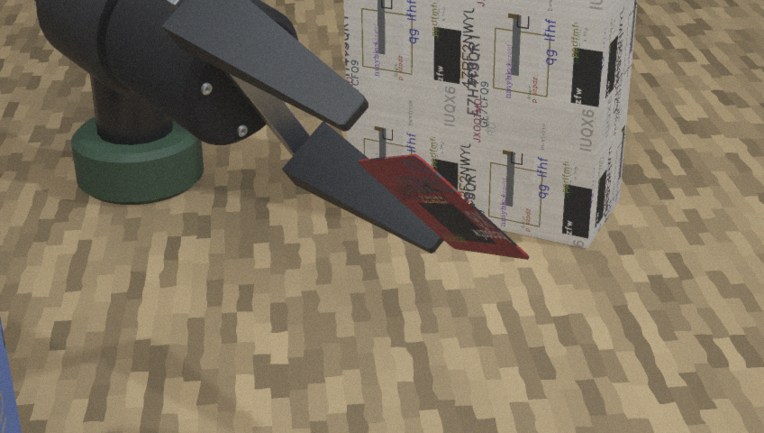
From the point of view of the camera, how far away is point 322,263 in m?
0.71

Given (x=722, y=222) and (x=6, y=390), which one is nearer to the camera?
(x=6, y=390)

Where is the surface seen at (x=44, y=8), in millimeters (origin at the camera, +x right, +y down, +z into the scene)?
(-148, -91, 544)

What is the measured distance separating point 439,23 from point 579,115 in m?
0.09

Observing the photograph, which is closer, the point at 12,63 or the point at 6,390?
the point at 6,390

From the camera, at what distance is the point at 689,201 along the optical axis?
2.529 feet

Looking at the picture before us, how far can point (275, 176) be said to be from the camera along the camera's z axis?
808 millimetres

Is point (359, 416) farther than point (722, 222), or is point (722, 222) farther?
point (722, 222)

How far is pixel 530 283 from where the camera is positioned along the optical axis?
68.6 centimetres

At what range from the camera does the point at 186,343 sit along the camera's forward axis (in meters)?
0.64

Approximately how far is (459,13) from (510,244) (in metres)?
0.29

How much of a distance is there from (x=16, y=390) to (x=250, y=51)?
25.1 centimetres

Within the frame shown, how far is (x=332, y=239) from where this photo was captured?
73.3 centimetres

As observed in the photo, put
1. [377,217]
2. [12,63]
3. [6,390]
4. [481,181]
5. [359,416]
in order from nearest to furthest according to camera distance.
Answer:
[6,390], [377,217], [359,416], [481,181], [12,63]

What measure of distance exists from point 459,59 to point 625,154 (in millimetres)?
183

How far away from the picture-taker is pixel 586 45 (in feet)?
2.18

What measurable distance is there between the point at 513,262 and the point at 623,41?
13.9 centimetres

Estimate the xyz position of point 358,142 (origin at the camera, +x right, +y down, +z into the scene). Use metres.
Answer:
(-0.015, -0.045, 0.757)

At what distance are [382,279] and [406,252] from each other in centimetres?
3.3

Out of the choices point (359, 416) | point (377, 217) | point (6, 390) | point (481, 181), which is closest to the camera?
point (6, 390)

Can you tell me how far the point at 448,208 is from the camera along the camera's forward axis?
0.45m

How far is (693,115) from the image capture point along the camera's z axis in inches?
34.92

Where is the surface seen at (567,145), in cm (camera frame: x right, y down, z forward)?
(10.4, -4.0, 69.5)
